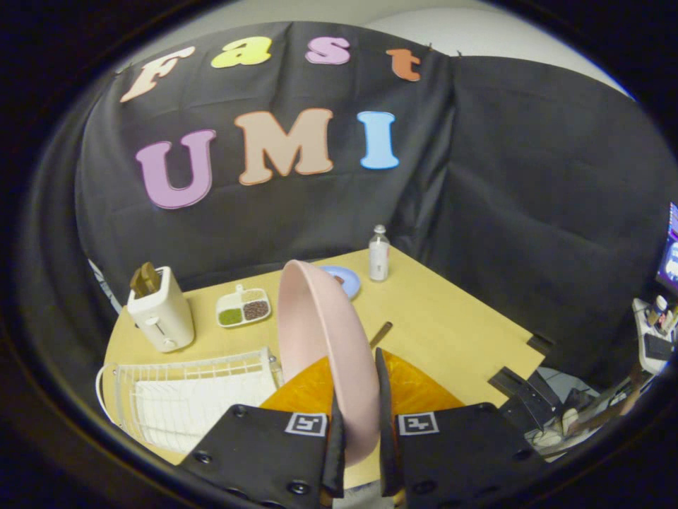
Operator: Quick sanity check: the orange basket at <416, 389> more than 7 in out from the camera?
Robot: nope
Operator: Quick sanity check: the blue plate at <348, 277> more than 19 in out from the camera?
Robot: yep
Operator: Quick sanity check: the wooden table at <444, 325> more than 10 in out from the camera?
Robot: yep
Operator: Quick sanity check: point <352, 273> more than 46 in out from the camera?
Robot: nope
